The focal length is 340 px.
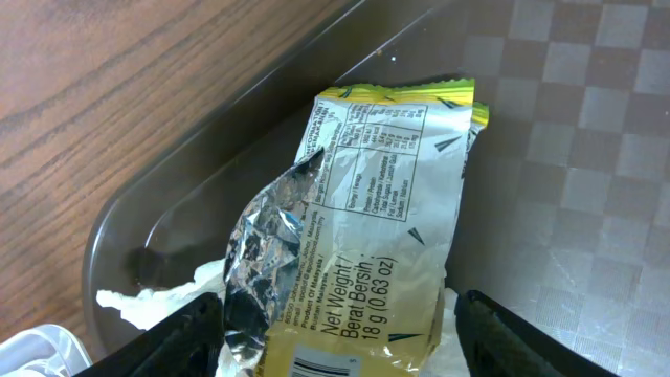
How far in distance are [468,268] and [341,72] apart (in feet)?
0.273

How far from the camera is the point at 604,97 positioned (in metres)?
0.107

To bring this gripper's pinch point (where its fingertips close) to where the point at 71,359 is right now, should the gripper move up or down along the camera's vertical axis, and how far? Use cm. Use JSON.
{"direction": "down", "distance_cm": 4.2}

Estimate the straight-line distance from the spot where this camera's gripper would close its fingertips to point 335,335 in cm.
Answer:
1.0

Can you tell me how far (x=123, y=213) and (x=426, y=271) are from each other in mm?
125

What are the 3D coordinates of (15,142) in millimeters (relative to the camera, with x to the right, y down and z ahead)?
(-160, -23, 167)

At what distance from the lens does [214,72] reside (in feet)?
0.460

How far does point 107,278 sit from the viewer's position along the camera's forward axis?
0.468 ft

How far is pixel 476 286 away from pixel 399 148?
5.7 centimetres

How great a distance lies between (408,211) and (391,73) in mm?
56

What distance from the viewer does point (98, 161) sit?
0.506ft

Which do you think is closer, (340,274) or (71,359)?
(340,274)

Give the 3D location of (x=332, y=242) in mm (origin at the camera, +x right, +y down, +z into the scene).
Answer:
(-1, 14, 91)

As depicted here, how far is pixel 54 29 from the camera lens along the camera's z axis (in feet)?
0.531

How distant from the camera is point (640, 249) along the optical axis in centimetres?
10.4

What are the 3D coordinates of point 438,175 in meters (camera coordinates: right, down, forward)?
(0.028, -0.004, 0.093)

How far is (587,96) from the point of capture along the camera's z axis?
0.108m

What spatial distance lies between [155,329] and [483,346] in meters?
0.070

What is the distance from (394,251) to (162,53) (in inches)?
5.16

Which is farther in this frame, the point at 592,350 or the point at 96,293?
the point at 96,293

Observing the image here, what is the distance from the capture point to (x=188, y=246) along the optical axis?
0.141m

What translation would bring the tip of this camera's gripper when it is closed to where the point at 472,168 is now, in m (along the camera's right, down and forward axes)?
(0.047, -0.041, 0.020)

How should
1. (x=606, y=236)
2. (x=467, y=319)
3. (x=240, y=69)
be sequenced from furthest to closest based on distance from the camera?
(x=240, y=69), (x=606, y=236), (x=467, y=319)

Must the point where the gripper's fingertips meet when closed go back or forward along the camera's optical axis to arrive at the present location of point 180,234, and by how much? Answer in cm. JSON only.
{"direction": "forward", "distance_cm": 4.7}

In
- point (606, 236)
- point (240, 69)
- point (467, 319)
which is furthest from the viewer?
point (240, 69)

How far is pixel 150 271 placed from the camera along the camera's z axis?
14.5 centimetres

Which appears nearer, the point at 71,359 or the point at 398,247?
the point at 398,247
